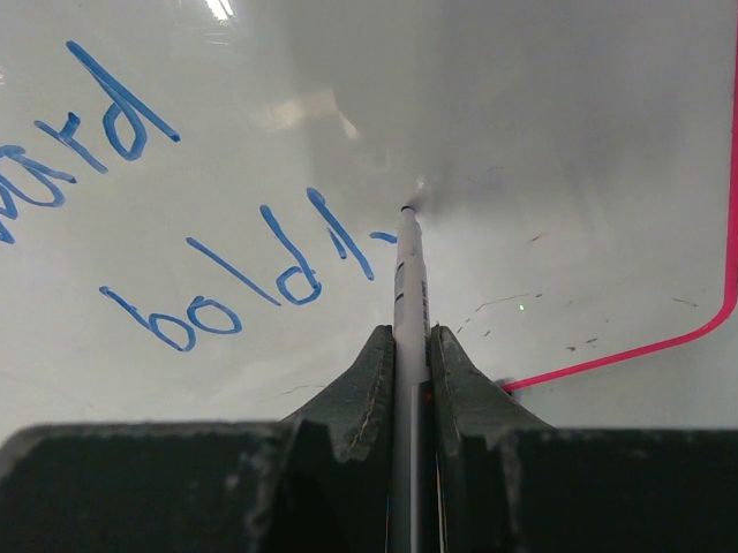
What's the depth of point (x=202, y=89) in this frame?
A: 14.9cm B: 27.9cm
A: 14.9cm
Is point (x=167, y=218) more than 7.7cm from where the picture was taken?
A: Yes B: No
A: Yes
Report the depth value at point (x=240, y=45).
A: 43.4cm B: 24.6cm C: 13.9cm
C: 13.9cm
Between point (x=258, y=328) and point (x=198, y=70), which is nearer the lens?
A: point (x=198, y=70) B: point (x=258, y=328)
A: point (x=198, y=70)
Distance of point (x=240, y=45) relative to point (x=233, y=287)?
A: 15.4cm B: 10.1cm
B: 10.1cm
depth from camera for point (x=233, y=287)
A: 58.8cm B: 21.0cm C: 12.6cm D: 35.2cm
B: 21.0cm
Give me the depth of point (x=307, y=463).
A: 8.0cm B: 4.2cm
B: 4.2cm
I want to know how far point (x=198, y=70) is from point (x=307, y=463).
A: 7.2cm B: 13.3cm
B: 13.3cm
